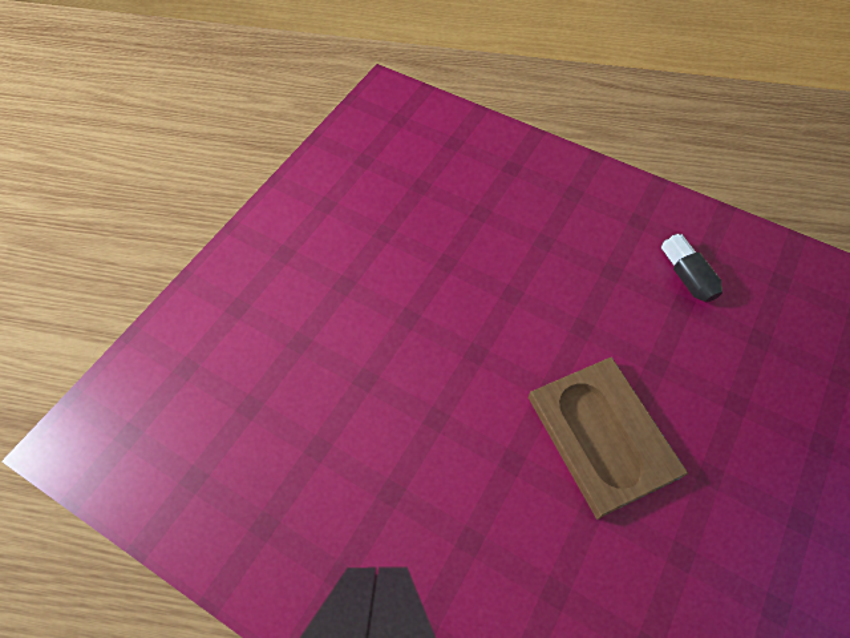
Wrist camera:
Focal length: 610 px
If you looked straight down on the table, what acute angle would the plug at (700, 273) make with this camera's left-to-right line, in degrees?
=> 68°
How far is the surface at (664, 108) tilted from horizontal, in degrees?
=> 0°
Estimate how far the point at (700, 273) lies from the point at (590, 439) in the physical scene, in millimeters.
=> 115 mm
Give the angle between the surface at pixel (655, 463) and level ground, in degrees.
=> 0°
